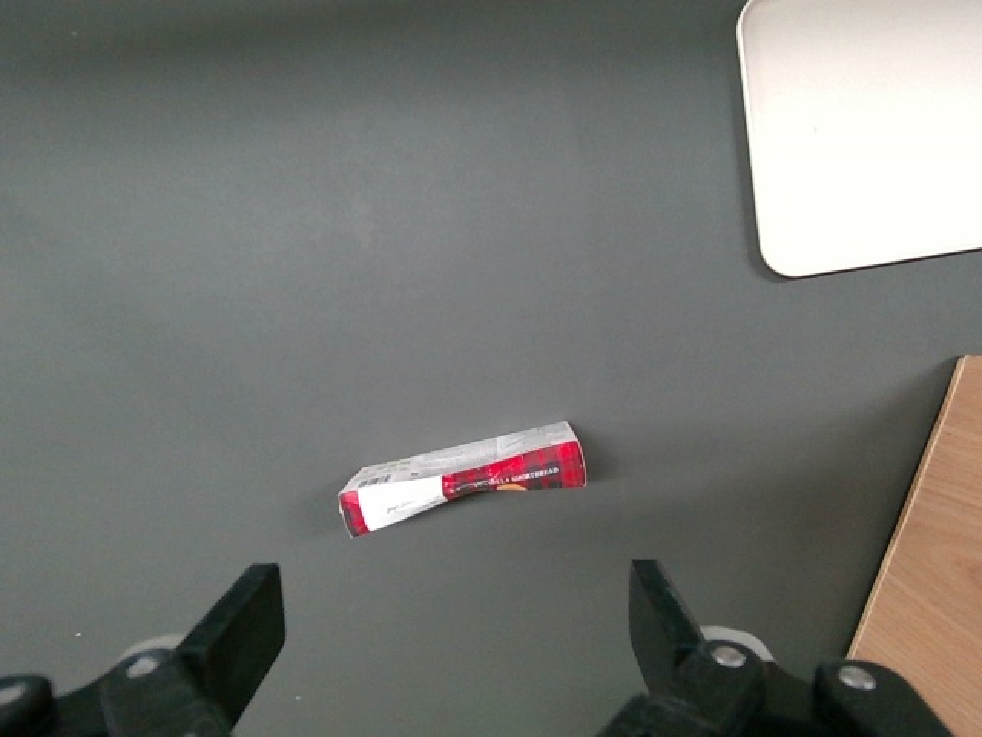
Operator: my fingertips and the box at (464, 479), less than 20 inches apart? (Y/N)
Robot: Y
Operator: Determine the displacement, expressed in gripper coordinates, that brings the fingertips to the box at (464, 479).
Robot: 0.5 inches to the left, 3.4 inches down and 12.5 inches forward
